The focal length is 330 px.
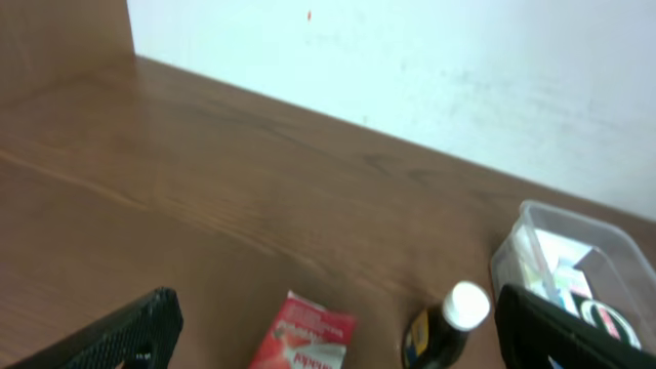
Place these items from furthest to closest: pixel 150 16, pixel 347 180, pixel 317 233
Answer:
pixel 150 16
pixel 347 180
pixel 317 233

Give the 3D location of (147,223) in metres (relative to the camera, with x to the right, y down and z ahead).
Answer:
(-0.213, 0.045, 0.383)

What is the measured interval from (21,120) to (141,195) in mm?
240

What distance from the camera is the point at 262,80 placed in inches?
25.65

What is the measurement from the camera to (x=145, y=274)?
336 mm

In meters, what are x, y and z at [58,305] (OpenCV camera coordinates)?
(-0.246, 0.109, 0.297)

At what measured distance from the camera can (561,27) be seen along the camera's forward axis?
1.564ft

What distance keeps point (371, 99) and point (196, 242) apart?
0.399 metres

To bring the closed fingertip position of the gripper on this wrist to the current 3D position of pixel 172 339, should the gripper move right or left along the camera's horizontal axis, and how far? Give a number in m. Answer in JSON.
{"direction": "left", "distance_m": 0.043}

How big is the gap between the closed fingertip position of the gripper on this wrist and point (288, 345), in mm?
213

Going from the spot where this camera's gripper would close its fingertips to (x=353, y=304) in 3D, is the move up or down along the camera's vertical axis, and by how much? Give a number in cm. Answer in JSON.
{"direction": "down", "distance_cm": 9.6}

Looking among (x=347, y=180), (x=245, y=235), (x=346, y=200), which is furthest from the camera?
(x=347, y=180)

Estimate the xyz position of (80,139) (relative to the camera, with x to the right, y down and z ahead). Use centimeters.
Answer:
(-35.4, -6.4, 46.5)

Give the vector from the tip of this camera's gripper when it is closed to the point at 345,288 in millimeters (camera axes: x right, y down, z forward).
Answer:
(18, 82, 277)

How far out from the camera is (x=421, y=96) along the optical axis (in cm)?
58.9

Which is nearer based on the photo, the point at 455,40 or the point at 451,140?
the point at 455,40

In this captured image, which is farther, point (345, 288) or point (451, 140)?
point (451, 140)

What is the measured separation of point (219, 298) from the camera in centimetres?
33.3

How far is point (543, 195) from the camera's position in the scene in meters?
0.603

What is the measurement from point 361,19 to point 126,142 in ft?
1.340

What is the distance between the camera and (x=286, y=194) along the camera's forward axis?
1.533 feet

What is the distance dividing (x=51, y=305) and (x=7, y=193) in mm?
173

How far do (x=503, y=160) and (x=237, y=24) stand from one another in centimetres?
55.1

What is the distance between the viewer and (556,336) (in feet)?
0.228

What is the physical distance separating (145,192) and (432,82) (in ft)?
1.553

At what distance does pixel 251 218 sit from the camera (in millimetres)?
420
